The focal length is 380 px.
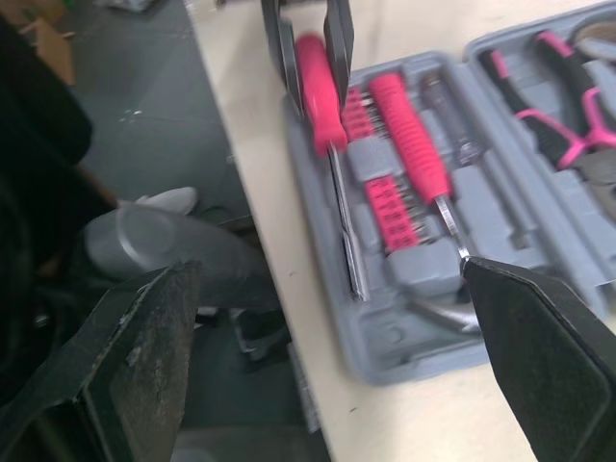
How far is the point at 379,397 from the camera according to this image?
7.25 inches

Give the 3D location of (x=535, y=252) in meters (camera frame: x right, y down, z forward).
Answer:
(0.117, 0.010, 0.193)

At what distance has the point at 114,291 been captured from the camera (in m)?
0.07

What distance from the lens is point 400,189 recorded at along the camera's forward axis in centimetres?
22.1

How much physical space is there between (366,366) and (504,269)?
0.11 meters

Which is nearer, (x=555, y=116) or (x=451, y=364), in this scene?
(x=451, y=364)

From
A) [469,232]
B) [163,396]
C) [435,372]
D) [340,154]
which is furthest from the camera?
[340,154]

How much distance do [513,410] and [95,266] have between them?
0.38 meters

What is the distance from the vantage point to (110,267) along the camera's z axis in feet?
1.19

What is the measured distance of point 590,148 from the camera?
21.5 centimetres

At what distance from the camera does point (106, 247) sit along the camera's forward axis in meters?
0.36

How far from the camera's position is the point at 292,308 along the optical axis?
21.1 cm

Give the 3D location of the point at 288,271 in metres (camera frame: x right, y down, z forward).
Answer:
(-0.012, 0.023, 0.221)

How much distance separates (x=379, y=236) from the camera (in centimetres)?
21.1

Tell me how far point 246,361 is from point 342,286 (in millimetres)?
773

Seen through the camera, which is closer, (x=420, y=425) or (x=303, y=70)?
(x=420, y=425)

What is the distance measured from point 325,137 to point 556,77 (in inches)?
6.43

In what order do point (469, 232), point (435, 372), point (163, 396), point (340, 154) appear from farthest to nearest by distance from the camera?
point (340, 154) → point (469, 232) → point (435, 372) → point (163, 396)

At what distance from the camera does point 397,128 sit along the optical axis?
235 mm

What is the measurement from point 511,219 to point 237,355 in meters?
0.82

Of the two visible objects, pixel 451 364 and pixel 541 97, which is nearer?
pixel 451 364

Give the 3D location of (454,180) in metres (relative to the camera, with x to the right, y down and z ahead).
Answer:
(0.083, -0.030, 0.215)

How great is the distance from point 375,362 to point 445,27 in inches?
10.34
